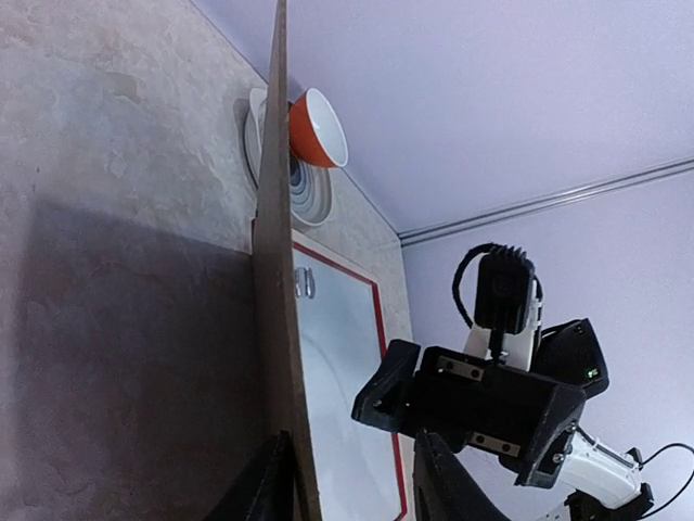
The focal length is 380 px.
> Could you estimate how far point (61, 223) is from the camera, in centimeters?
It's 19.7 centimeters away.
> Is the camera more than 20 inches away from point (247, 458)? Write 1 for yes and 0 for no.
0
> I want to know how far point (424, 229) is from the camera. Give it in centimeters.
Around 102.0 centimeters.
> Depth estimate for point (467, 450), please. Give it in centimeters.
The camera is 79.7 centimeters from point (467, 450).
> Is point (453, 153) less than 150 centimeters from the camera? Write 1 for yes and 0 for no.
1
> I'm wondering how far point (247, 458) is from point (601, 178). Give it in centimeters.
Roughly 100.5 centimeters.
